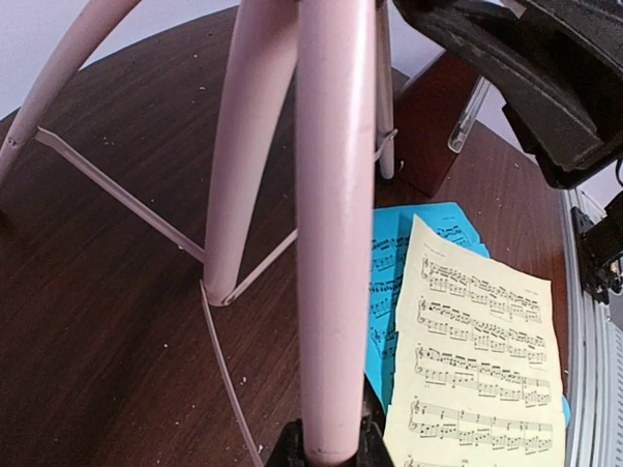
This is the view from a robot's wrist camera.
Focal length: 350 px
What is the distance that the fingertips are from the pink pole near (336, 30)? Estimated at 3.9 inches.
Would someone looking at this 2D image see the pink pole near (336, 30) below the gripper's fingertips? No.
